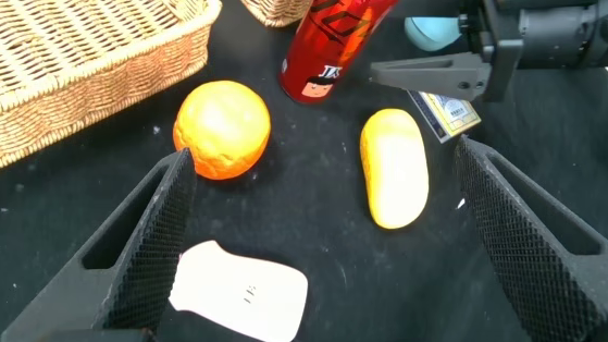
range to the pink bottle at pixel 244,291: 24 cm
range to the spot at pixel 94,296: 7 cm
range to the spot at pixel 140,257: 8 cm
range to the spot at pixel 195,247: 25 cm
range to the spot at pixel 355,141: 37 cm
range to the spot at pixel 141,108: 29 cm
